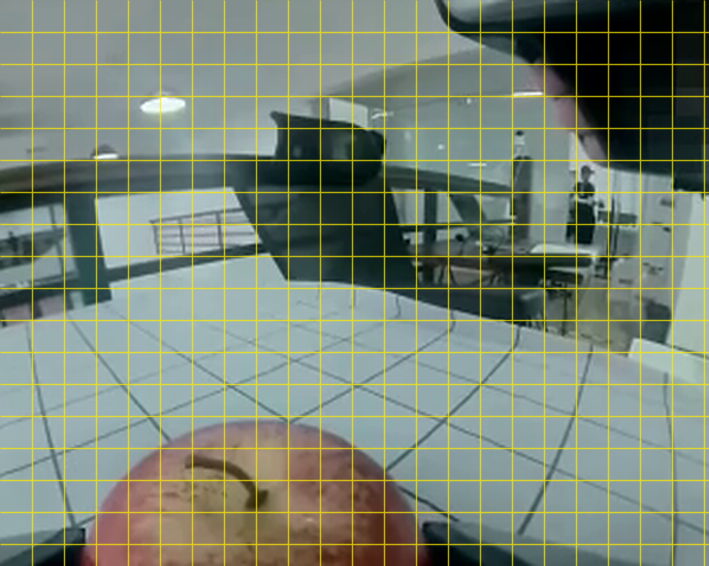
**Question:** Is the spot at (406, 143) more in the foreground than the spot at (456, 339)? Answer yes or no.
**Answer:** No

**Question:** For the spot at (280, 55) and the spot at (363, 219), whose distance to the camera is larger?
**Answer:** The spot at (280, 55)

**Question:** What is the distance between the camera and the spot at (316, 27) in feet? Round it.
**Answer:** 11 ft

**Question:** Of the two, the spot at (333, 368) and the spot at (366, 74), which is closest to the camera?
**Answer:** The spot at (333, 368)

